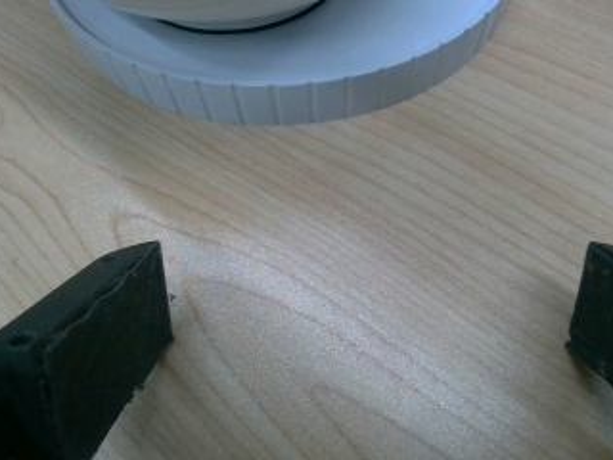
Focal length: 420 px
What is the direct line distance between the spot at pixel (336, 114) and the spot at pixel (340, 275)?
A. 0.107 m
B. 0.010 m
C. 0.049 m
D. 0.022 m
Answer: C
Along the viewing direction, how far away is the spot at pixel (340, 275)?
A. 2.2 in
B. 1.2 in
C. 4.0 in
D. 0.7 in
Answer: C
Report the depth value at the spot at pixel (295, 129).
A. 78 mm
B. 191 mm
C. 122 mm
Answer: C
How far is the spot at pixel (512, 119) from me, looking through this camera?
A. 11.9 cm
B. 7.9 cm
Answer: A
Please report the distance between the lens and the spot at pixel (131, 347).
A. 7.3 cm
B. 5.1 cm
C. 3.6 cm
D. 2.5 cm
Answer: A
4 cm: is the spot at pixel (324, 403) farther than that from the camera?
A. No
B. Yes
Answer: B
